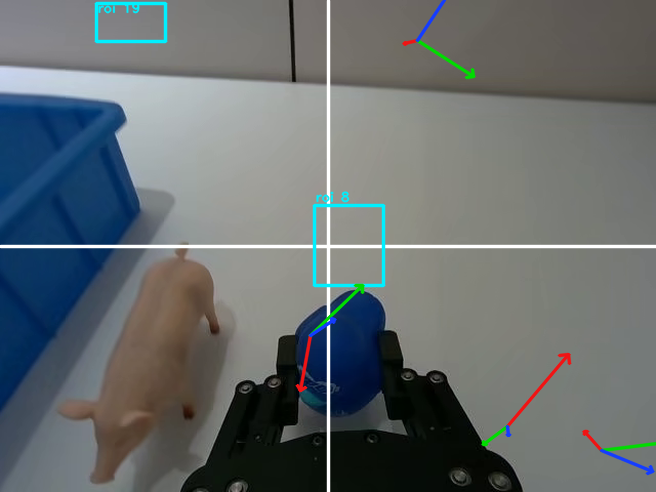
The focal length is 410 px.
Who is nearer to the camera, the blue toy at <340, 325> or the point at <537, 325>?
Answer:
the blue toy at <340, 325>
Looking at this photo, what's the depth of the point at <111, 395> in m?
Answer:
about 0.140 m
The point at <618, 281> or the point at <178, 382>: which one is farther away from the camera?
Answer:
the point at <618, 281>
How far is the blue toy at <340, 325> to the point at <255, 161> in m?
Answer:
about 0.200 m
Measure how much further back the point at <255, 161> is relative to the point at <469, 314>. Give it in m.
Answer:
about 0.102 m
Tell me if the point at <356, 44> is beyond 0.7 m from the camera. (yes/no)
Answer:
no
